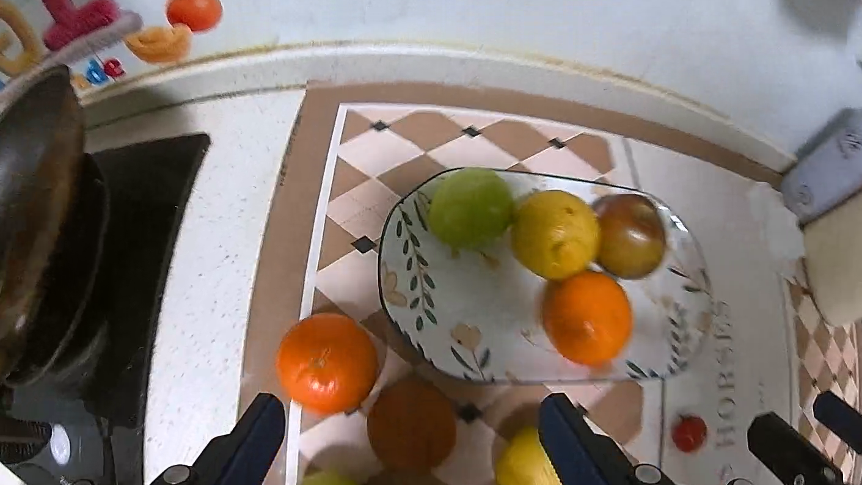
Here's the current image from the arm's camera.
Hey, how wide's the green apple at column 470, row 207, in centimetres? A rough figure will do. about 6 centimetres
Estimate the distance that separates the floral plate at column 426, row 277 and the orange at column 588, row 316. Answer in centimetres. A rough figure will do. about 11 centimetres
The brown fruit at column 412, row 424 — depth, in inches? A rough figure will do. about 8 inches
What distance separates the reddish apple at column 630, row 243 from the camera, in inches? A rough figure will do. about 9 inches
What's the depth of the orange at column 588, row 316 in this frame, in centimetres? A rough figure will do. about 21 centimetres
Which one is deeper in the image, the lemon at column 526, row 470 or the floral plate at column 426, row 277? the floral plate
